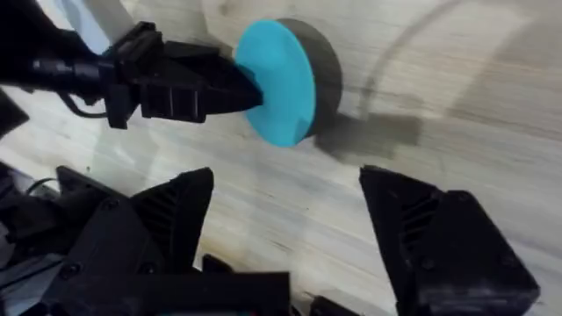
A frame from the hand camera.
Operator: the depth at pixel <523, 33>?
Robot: 218 mm
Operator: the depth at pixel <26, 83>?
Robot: 274 mm
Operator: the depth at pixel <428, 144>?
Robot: 270 mm
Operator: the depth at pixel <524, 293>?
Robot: 104 mm
